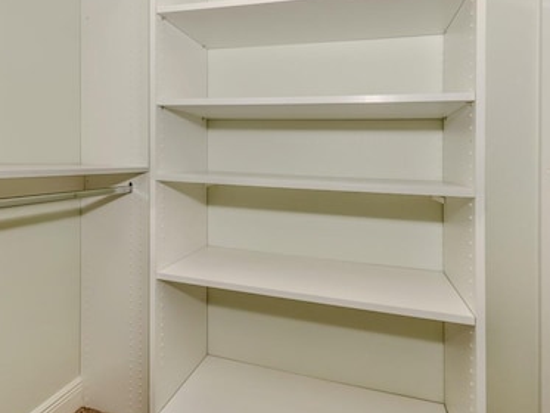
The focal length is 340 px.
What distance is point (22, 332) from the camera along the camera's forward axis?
55.0 inches

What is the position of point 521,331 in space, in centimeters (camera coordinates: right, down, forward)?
(82, 40, 114)

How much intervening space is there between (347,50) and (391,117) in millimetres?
300

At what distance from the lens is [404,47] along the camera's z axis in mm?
1111

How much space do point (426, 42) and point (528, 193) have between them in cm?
61

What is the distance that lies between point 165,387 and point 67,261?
722mm

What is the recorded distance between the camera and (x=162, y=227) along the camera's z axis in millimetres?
1138

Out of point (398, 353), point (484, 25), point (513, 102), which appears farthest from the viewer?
point (398, 353)

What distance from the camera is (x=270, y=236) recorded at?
53.2 inches

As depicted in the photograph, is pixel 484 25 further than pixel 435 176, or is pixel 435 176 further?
pixel 435 176

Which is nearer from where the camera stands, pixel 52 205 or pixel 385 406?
pixel 385 406

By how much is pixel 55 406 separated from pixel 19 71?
52.3 inches

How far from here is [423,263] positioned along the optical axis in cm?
119

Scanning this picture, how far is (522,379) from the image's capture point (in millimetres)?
1157

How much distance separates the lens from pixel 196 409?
1.18 m

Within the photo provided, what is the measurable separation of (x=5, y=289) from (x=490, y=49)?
1880mm

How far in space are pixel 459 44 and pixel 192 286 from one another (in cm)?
121

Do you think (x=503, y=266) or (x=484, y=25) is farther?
(x=503, y=266)

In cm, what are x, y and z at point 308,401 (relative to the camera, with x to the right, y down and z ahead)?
(12, 65, 124)

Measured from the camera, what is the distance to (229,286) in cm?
104

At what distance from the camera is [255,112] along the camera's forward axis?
3.79 ft

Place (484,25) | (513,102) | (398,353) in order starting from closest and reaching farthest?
1. (484,25)
2. (513,102)
3. (398,353)

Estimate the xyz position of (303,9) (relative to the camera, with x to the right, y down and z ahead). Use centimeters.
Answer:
(8, -58, 93)
